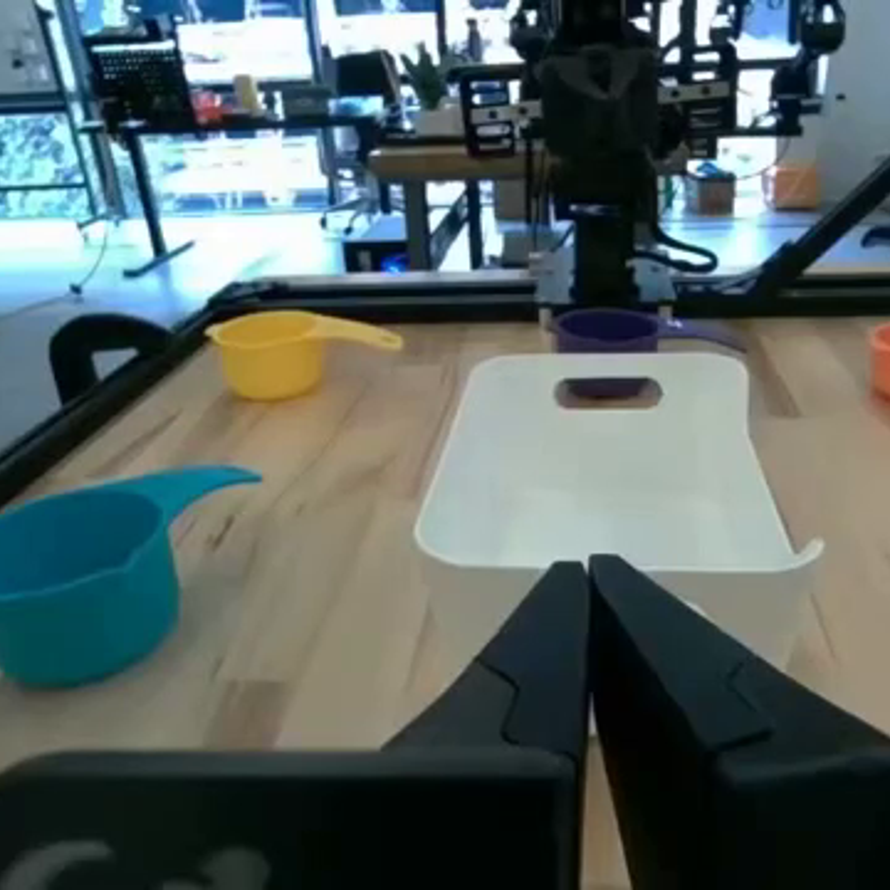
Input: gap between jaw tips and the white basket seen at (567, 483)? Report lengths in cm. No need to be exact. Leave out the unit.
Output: 36
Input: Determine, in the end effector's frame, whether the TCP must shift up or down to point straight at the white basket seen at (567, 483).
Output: down
